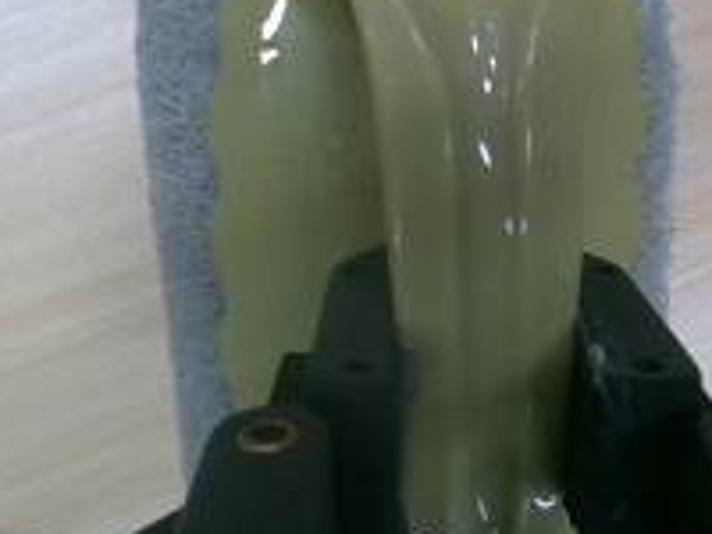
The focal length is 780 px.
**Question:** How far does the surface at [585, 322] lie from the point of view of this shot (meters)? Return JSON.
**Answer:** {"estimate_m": 0.087}

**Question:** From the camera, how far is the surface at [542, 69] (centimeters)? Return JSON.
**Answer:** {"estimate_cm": 8.7}

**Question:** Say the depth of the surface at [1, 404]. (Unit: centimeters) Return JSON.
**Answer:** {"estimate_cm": 21.7}

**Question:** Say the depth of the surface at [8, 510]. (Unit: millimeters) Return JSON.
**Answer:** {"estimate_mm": 223}

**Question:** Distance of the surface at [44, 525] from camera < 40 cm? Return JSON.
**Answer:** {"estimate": true}

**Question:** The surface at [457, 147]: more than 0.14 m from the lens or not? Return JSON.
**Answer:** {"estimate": false}

